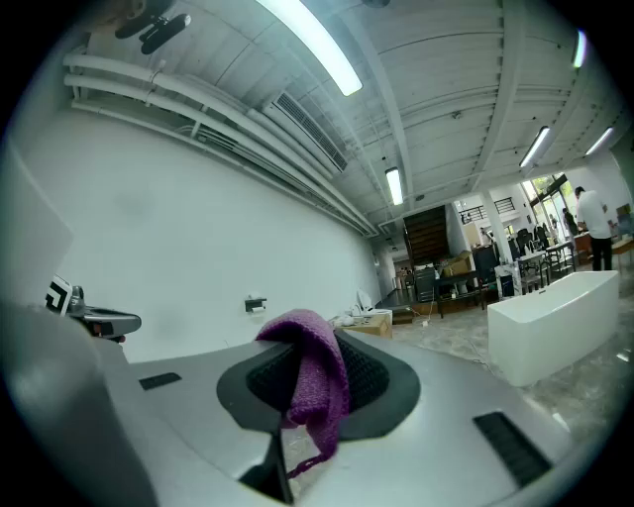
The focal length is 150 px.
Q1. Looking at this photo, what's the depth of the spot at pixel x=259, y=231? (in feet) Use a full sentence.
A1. The camera's distance to the spot at pixel x=259, y=231 comes out to 5.0 feet.

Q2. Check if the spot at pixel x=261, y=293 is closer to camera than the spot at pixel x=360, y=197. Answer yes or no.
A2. yes

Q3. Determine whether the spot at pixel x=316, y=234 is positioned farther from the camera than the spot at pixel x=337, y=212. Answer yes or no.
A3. no

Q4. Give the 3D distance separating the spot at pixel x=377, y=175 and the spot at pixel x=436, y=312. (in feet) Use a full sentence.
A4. A string stretched from the spot at pixel x=377, y=175 to the spot at pixel x=436, y=312 would measure 11.0 feet.

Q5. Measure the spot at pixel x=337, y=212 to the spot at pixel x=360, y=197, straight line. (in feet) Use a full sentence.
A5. The distance from the spot at pixel x=337, y=212 to the spot at pixel x=360, y=197 is 2.1 feet.

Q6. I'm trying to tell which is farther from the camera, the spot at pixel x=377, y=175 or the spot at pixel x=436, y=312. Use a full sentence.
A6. In this photo, of the spot at pixel x=377, y=175 and the spot at pixel x=436, y=312, the more distant one is the spot at pixel x=436, y=312.

